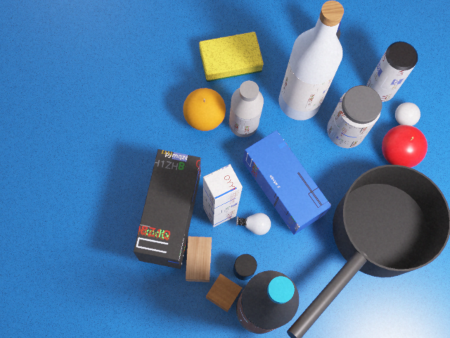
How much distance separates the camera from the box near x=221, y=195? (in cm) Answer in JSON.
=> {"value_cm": 86.5}
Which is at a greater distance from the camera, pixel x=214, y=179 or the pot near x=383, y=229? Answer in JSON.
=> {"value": "pot near x=383, y=229"}
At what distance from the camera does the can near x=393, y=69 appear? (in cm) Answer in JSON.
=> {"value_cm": 99.9}
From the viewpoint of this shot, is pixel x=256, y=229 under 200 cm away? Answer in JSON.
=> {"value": true}
